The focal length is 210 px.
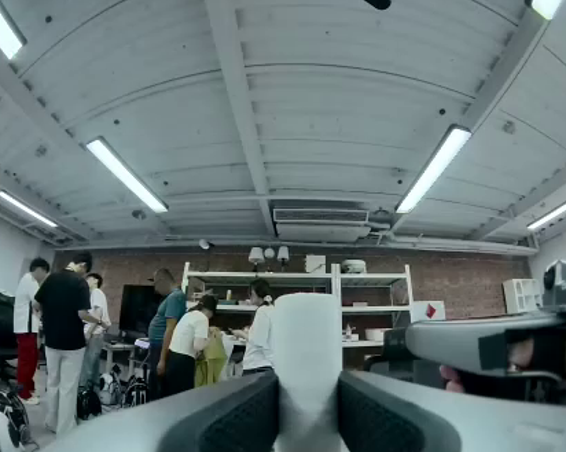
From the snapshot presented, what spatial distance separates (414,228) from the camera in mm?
3219

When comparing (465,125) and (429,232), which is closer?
(465,125)

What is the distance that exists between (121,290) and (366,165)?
4497 millimetres

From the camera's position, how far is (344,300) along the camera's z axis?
9.291ft

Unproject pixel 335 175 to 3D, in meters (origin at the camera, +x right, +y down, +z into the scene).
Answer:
(0.601, -0.603, 2.393)

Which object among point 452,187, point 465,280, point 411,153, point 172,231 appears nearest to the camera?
point 411,153

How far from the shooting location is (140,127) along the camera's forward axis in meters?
1.845

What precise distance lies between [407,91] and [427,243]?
7.726 ft

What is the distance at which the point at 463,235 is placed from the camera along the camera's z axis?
3.192m

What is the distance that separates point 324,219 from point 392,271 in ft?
4.855

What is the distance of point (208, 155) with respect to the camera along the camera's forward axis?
223.2 cm

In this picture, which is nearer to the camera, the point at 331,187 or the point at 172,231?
the point at 331,187

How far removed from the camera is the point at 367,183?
2.448 metres

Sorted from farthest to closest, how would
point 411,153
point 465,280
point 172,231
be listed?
point 172,231, point 465,280, point 411,153

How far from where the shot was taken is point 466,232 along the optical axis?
3099 mm

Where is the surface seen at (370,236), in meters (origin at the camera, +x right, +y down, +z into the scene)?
(1.361, 0.140, 3.098)

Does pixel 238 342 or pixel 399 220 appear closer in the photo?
pixel 238 342

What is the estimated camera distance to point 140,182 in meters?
2.004

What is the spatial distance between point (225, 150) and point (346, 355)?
2.941m

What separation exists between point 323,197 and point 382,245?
135.2cm

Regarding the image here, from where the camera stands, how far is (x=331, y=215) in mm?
2711

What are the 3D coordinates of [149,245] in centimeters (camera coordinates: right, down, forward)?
(-250.7, 27.0, 358.9)

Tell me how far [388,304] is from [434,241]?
48.65 inches
